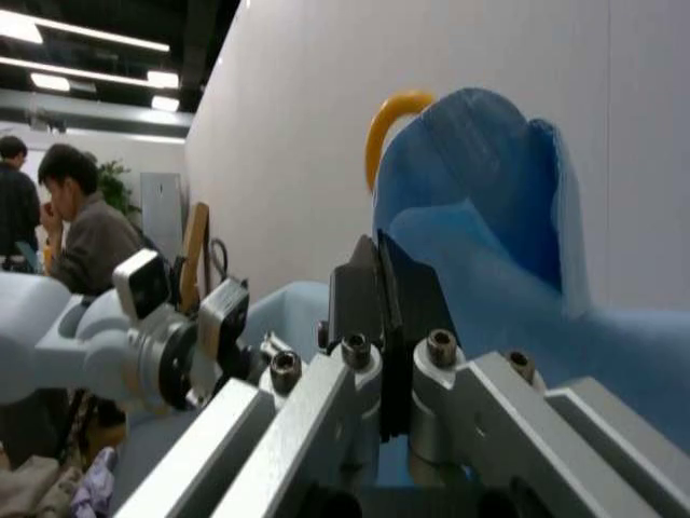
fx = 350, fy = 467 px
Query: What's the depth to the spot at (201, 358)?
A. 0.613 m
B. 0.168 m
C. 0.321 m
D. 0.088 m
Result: C
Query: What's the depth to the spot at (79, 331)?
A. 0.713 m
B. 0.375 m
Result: B
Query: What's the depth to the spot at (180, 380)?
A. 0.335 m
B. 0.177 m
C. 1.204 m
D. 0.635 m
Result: A
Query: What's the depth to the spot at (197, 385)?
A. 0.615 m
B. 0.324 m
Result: B
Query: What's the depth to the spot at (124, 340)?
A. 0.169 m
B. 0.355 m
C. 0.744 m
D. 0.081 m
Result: B
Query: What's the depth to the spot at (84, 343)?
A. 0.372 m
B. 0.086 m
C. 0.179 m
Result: A
